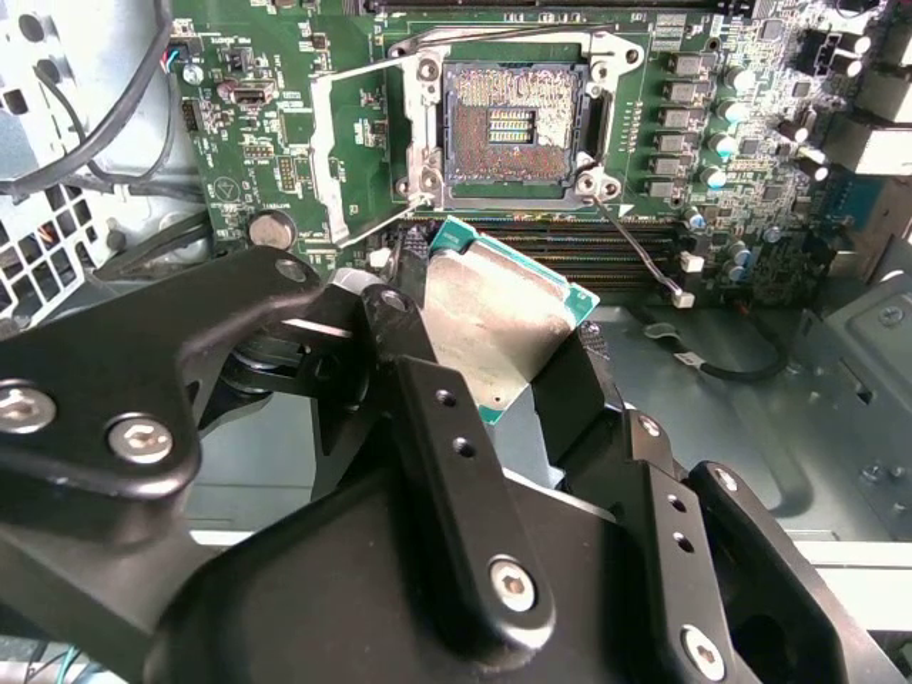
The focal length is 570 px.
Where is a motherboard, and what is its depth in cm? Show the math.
Pixel: (349, 121)
Edge pixels: (197, 153), (871, 153)
Apparent size = 871 - 197 = 674 px
Real size: about 28.4 cm
Distance from the camera = focal length * real size / apparent size = 570 * 28.4 / 674 = 24.0 cm
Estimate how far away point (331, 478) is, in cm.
10.6
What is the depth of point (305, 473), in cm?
20.4
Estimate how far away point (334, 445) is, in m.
0.110
